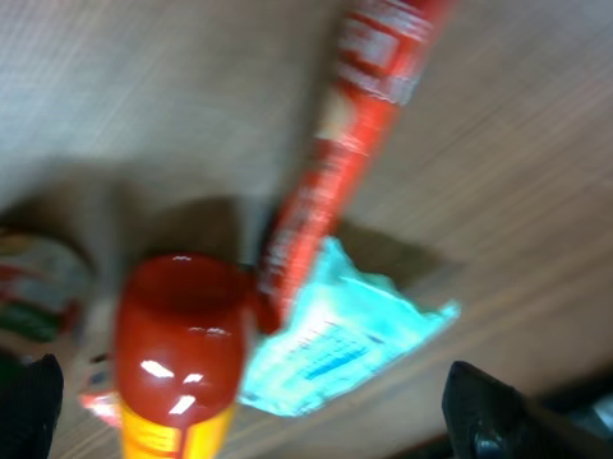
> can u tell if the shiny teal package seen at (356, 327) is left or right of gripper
Right.
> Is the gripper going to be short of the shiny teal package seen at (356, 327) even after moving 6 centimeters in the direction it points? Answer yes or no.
Yes.
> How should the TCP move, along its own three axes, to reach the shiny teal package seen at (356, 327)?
4.6 centimeters to the right, 4.4 centimeters down and 7.6 centimeters forward.
